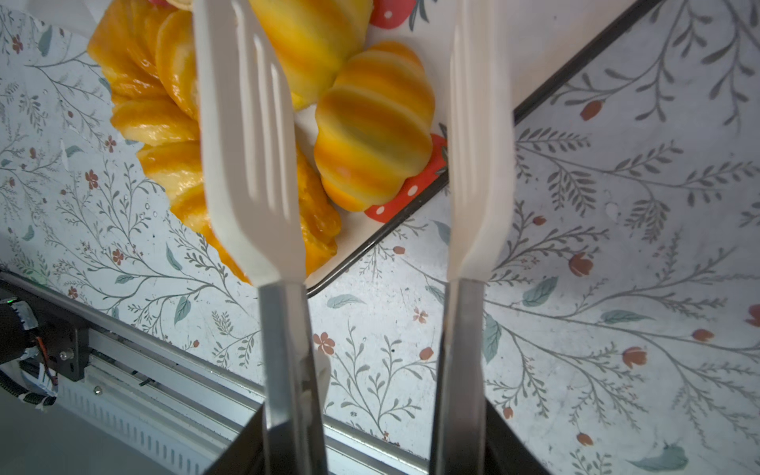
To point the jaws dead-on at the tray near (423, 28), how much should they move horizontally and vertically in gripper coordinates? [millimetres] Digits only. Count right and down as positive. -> (+31, -118)
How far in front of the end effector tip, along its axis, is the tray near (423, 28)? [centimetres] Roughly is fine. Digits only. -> 13
